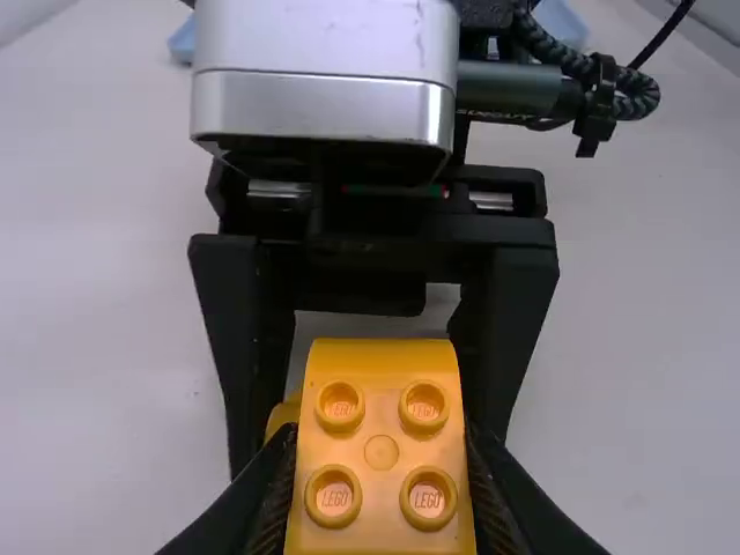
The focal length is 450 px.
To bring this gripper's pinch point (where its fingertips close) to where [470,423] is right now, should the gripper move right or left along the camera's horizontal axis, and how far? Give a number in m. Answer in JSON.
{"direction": "right", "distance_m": 0.017}

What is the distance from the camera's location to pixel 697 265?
8.55 inches

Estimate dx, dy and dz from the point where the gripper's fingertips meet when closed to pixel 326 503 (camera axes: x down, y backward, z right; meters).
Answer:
(0.005, 0.014, -0.010)

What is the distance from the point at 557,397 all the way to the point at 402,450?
0.106m

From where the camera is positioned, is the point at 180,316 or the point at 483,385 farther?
the point at 180,316

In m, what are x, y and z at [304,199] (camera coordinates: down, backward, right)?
(-0.024, -0.132, -0.022)

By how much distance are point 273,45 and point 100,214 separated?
0.773 feet

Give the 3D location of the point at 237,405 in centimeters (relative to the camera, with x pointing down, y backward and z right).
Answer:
(3.4, -12.2, -3.9)

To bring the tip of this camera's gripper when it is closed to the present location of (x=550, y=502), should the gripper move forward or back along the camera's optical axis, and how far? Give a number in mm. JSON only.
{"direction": "back", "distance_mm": 33}

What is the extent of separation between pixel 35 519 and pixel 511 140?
307mm

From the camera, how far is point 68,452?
159 millimetres

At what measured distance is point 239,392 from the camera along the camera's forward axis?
0.400ft

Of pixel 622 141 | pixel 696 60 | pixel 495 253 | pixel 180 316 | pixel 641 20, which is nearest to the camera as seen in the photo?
pixel 495 253

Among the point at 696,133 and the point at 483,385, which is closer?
the point at 483,385

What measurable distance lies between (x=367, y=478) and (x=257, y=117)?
0.215ft

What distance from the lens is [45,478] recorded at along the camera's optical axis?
0.504ft

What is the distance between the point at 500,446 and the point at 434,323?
0.390 ft

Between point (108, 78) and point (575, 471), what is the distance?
46.1cm

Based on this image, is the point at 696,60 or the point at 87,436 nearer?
the point at 87,436

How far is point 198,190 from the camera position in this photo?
0.890 feet

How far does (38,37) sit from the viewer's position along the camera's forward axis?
472mm

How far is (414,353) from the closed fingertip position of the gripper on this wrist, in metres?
0.021

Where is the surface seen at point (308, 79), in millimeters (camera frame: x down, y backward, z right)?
(-32, -71, -11)

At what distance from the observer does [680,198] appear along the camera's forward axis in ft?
0.835

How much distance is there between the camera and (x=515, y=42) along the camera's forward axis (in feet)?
0.338

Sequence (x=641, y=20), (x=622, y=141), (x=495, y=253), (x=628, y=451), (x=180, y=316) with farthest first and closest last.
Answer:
1. (x=641, y=20)
2. (x=622, y=141)
3. (x=180, y=316)
4. (x=628, y=451)
5. (x=495, y=253)

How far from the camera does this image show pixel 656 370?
0.581 feet
